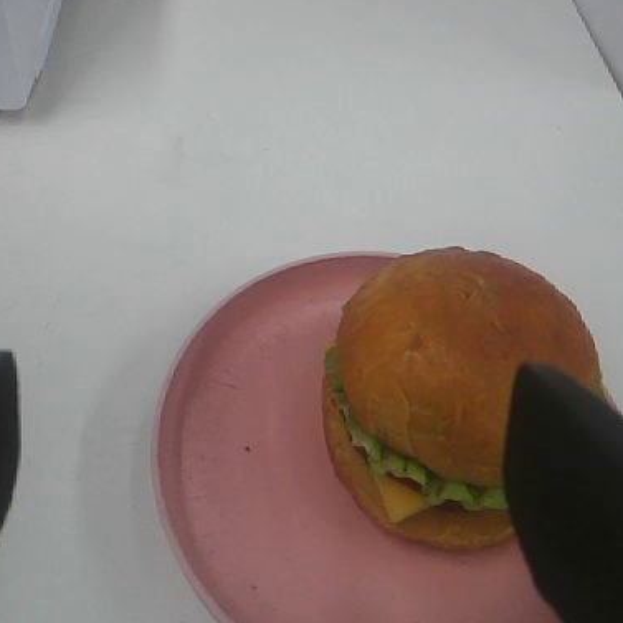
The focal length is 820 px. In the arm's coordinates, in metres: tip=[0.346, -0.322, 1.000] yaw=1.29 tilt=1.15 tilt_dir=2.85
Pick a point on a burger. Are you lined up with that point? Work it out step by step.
Burger: at (458, 394)
Spot straight below the gripper: below the image
Error right in the image ≈ 0.076 m
Error up in the image ≈ 0.099 m
Image right, in the arm's axes = (cos(yaw), sin(yaw)) = (cos(1.29), sin(1.29)) = (0.277, 0.961)
Image up, in the arm's axes = (-sin(yaw), cos(yaw)) = (-0.961, 0.277)
Move = error right * image right + error up * image up = 0.076 * (0.277, 0.961) + 0.099 * (-0.961, 0.277) = (-0.074, 0.100) m
Target = tip + move = (0.346, -0.322) + (-0.074, 0.100) = (0.272, -0.222) m
Length of the move = sqrt((-0.074)^2 + 0.100^2) = 0.124 m
Lined up (within 0.02 m)? 0.124 >= 0.02, so no
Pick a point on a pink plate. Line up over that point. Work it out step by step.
Pink plate: at (242, 480)
Spot straight below the gripper: below the image
Error right in the image ≈ 0.000 m
Error up in the image ≈ 0.108 m
Image right, in the arm's axes = (cos(yaw), sin(yaw)) = (cos(1.29), sin(1.29)) = (0.277, 0.961)
Image up, in the arm's axes = (-sin(yaw), cos(yaw)) = (-0.961, 0.277)
Move = error right * image right + error up * image up = 0.000 * (0.277, 0.961) + 0.108 * (-0.961, 0.277) = (-0.104, 0.030) m
Target = tip + move = (0.346, -0.322) + (-0.104, 0.030) = (0.242, -0.292) m
Length of the move = sqrt((-0.104)^2 + 0.030^2) = 0.108 m
Lined up already (within 0.02 m)? 0.108 >= 0.02, so no
